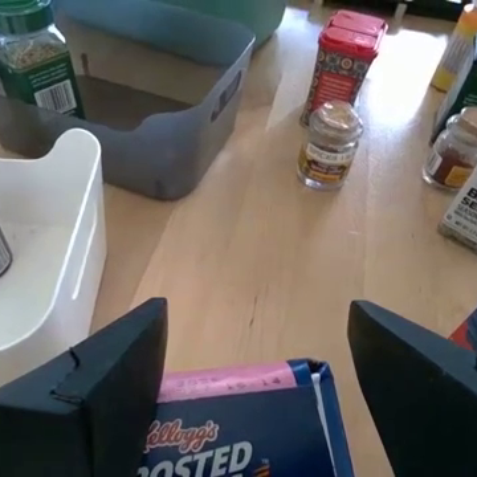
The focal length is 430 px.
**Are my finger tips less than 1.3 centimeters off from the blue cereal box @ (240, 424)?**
no

